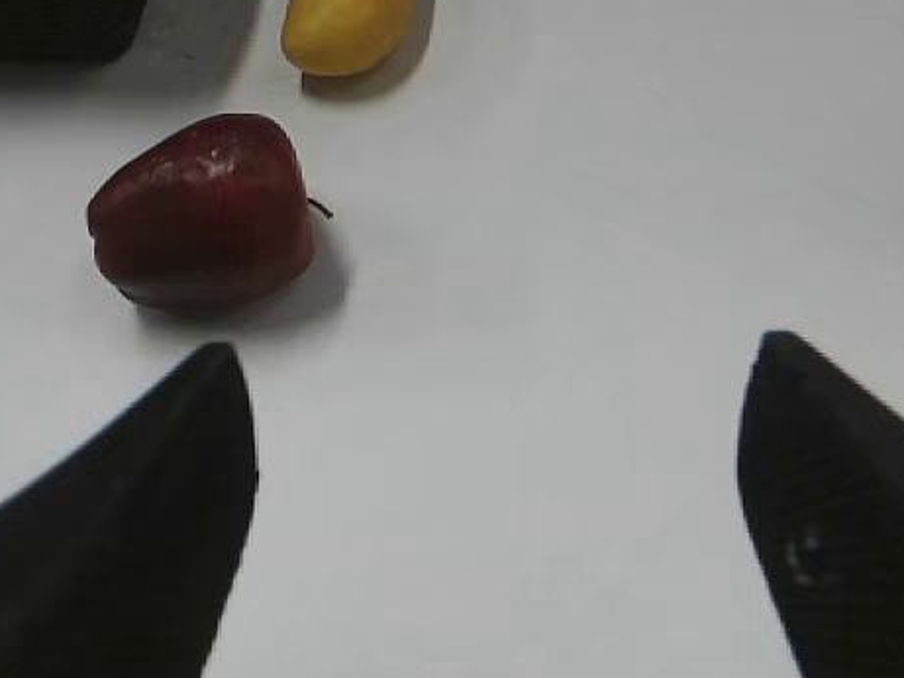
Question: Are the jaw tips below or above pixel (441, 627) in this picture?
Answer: Above

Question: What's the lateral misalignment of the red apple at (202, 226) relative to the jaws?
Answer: Left: 10 centimetres

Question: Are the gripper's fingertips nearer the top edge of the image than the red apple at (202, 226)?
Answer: No

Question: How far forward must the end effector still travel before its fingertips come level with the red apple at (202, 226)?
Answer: Approximately 21 centimetres

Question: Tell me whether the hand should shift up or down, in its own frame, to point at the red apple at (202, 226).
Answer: Down

